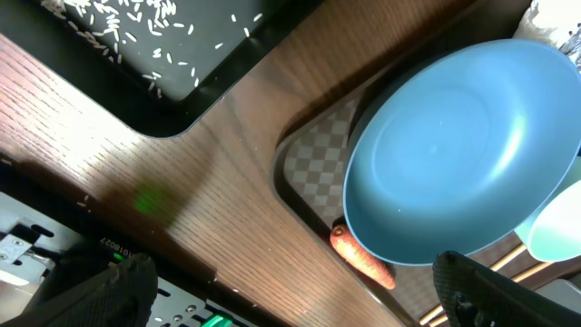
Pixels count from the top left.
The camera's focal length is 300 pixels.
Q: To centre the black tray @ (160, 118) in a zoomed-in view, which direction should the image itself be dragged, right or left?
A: Right
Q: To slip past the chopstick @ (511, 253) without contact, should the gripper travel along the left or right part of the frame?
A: Left
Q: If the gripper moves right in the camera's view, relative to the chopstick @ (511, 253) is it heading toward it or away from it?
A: Toward it
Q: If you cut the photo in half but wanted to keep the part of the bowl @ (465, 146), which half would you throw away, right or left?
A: Left
